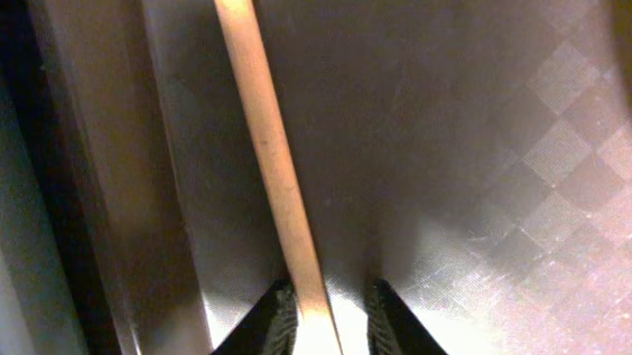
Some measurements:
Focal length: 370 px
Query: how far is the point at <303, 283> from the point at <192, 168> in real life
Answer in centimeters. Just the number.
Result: 4.0
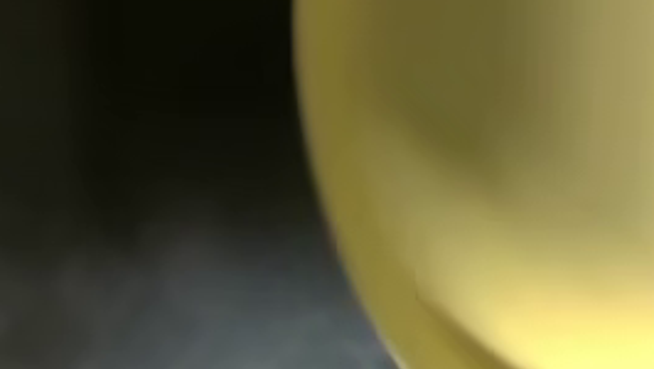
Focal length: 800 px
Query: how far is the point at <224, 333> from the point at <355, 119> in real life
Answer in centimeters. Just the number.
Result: 4.4
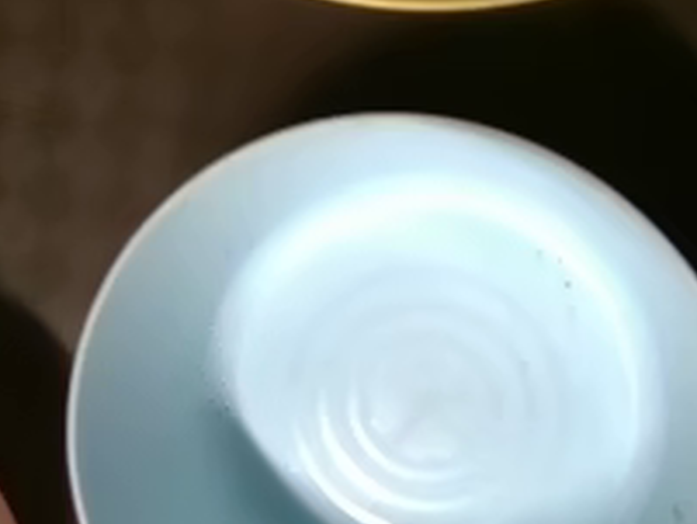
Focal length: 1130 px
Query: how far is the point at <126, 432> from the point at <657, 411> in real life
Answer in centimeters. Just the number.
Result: 10.3
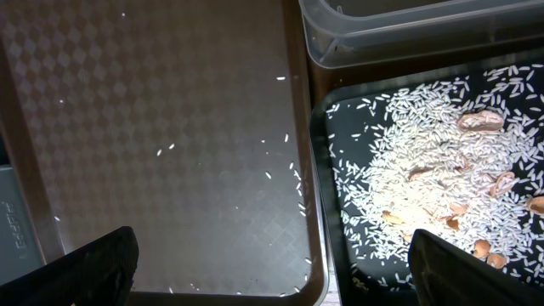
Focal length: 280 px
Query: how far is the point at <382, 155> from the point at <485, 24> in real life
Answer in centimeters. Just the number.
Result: 10.8
